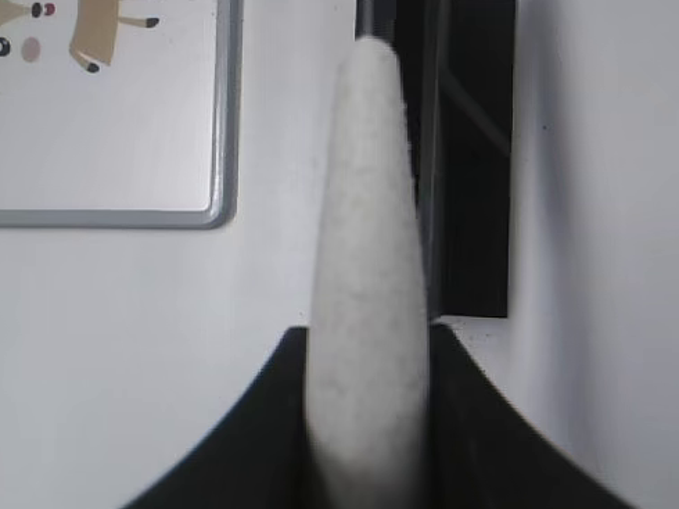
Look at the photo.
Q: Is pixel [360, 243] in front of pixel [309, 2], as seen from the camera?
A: yes
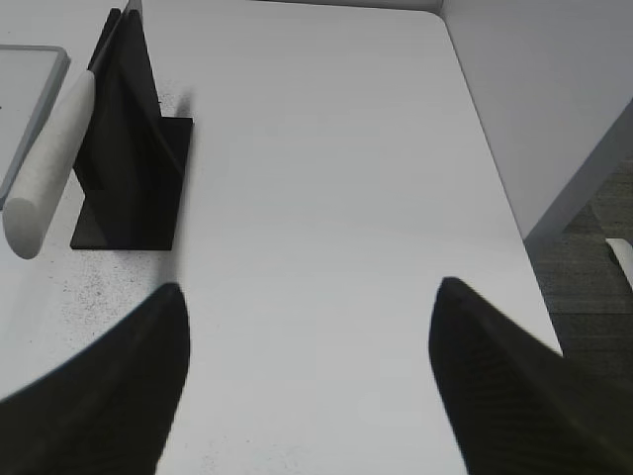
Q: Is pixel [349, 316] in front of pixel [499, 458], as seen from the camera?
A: no
